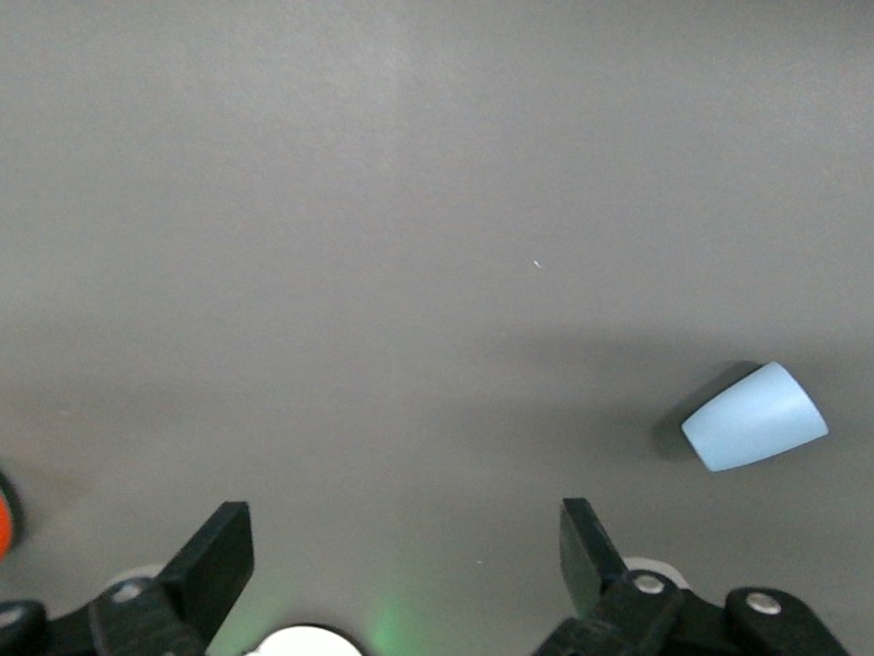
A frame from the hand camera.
The side offset from the fingertips to the cup at (x=755, y=417) works out to 30.2 cm to the right.
